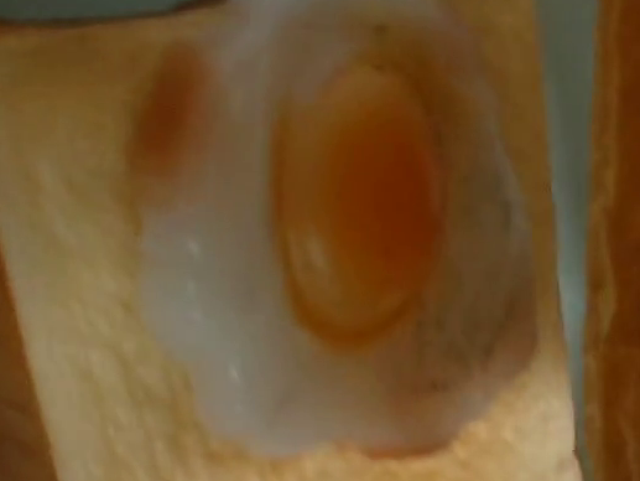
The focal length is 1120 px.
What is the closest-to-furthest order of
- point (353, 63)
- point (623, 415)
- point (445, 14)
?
point (623, 415) < point (353, 63) < point (445, 14)

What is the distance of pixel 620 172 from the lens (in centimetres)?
9.0

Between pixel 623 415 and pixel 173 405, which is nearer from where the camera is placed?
pixel 623 415

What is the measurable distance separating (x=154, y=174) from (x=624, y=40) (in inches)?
2.59

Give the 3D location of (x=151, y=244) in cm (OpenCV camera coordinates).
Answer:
(-2.1, 0.0, 13.6)

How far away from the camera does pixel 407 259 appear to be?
0.167 m

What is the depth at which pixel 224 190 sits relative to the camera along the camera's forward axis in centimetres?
14.0

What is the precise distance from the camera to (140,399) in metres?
0.139

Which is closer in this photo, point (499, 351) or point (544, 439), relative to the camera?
point (499, 351)

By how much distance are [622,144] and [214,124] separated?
0.209 feet

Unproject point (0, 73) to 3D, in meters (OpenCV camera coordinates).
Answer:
(-0.035, -0.018, 0.121)

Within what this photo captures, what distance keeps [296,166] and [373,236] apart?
0.018 meters

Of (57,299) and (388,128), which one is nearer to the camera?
(57,299)

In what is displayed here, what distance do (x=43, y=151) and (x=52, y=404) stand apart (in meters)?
0.029

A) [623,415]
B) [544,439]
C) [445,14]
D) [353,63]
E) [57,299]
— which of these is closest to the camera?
[623,415]

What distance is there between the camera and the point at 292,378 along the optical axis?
0.152 metres

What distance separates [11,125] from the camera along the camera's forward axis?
0.122 m

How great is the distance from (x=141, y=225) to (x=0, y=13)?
3.1 cm

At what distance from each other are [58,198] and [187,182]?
0.017m

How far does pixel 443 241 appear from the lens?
6.89 inches

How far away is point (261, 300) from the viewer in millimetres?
145

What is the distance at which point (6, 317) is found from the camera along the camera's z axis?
0.407ft

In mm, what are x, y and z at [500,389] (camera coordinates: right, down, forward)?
(32, 26, 198)
